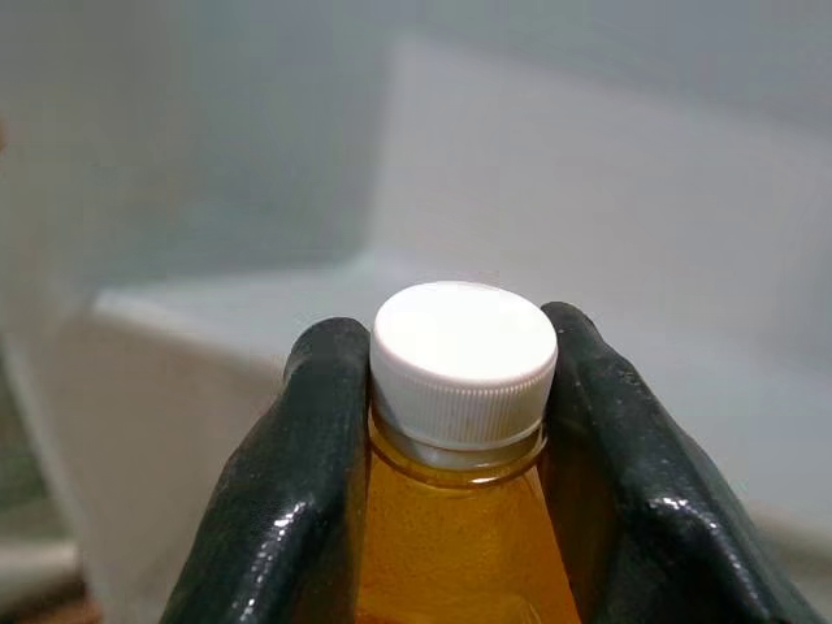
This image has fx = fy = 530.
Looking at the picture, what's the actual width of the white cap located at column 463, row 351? about 2.5 cm
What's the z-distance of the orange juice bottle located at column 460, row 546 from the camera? about 8.1 cm
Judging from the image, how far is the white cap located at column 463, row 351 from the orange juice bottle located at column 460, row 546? about 3.2 cm
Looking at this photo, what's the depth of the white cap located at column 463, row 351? about 7.3 cm
